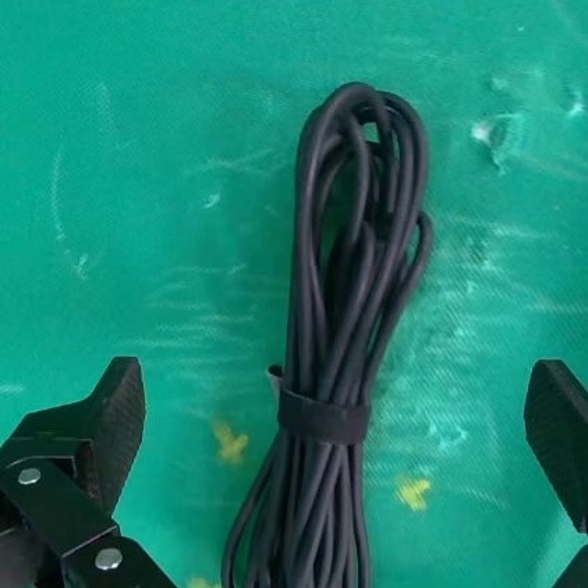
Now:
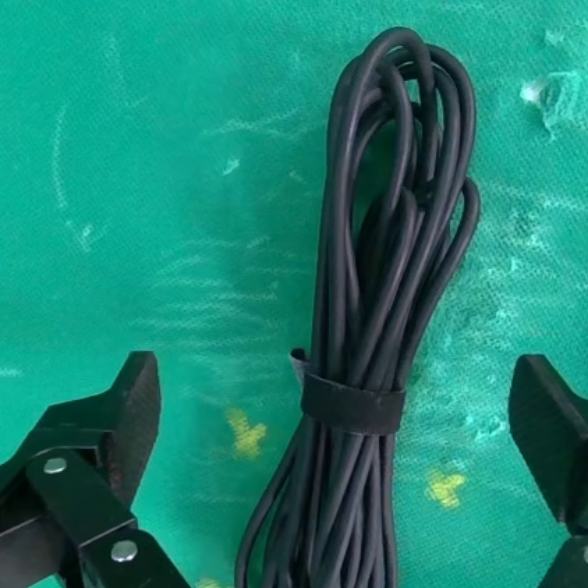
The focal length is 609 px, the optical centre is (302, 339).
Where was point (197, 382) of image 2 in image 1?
[184, 397]
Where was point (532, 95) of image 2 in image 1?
[483, 134]
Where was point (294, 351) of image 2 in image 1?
[271, 368]
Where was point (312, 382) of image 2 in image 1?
[286, 397]
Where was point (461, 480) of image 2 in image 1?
[428, 484]
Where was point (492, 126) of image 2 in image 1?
[447, 162]
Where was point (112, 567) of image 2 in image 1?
on the gripper
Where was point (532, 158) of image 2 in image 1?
[485, 190]
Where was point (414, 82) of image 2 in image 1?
[373, 125]
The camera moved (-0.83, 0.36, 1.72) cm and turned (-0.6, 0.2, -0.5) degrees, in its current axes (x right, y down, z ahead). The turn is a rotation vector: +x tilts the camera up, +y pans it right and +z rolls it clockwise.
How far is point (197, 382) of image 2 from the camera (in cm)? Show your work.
Same point in image 1: (184, 397)
Lens distortion: small
With the camera's turn undone = (184, 397) rotated by (0.6, -0.2, 0.5) degrees = (181, 390)
Parallax in x = 181 - 197 = -16 px
Pixels from centre = 181 - 302 = -121 px
Depth = (focal length * move right - pixels from centre * move ahead) / parallax = (609 * (-0.83) - (-121) * 1.72) / (-16) = (-505.47 - (-208.12)) / (-16) = -297.35 / (-16) = 18.6 cm
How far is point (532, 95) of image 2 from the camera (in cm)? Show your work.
Same point in image 1: (483, 134)
Lens distortion: small
With the camera's turn undone = (483, 134) rotated by (0.6, -0.2, 0.5) degrees = (483, 129)
Parallax in x = 483 - 532 = -49 px
Pixels from centre = 483 - 302 = 181 px
Depth = (focal length * move right - pixels from centre * move ahead) / parallax = (609 * (-0.83) - 181 * 1.72) / (-49) = (-505.47 - 311.32) / (-49) = -816.79 / (-49) = 16.7 cm
